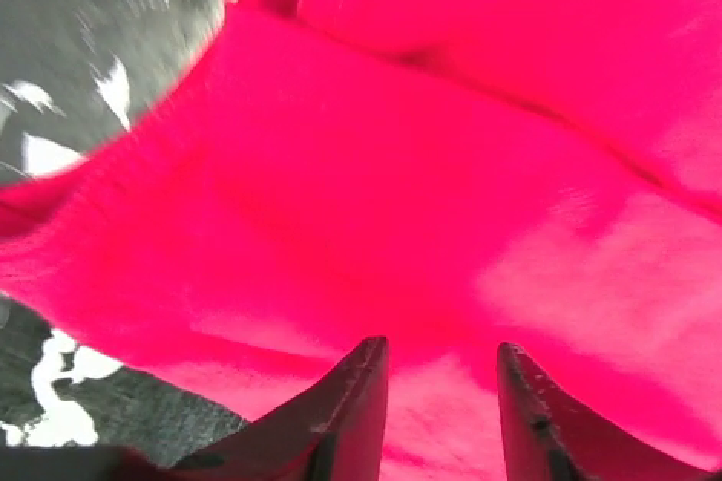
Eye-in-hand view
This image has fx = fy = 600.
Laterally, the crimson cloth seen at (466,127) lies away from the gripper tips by 0.6 cm right.
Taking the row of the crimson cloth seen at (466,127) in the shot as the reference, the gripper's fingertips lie below it.
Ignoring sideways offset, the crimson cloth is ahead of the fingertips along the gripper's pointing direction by 4.4 cm.
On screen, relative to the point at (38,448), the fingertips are higher.
